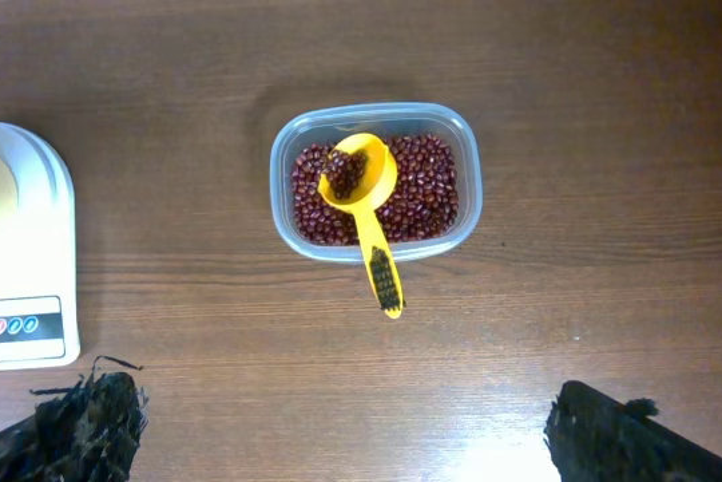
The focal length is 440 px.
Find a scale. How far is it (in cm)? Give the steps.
Pixel: (2, 320)
Opposite edges: (3, 123), (3, 368)
Apparent size = 368 - 123 = 245 px
Actual size ≈ 21.6 cm
Depth = focal length · actual size / apparent size = 440 · 21.6 / 245 = 38.8 cm
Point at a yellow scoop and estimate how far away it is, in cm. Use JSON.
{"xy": [376, 185], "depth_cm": 33.2}
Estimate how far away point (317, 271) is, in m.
0.398
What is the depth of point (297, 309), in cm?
39.5
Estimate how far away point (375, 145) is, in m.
0.352
